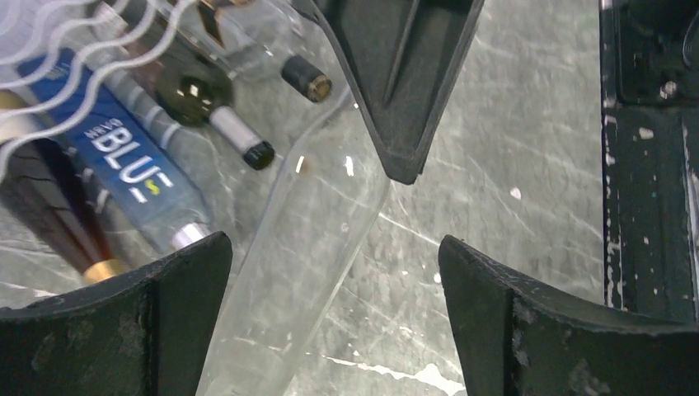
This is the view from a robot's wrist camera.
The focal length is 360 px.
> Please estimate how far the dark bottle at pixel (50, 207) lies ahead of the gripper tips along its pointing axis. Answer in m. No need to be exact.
0.13 m
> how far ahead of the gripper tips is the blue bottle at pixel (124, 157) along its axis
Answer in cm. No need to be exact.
15 cm
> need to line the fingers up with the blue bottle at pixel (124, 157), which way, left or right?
Left
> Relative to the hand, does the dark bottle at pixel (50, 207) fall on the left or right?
Left
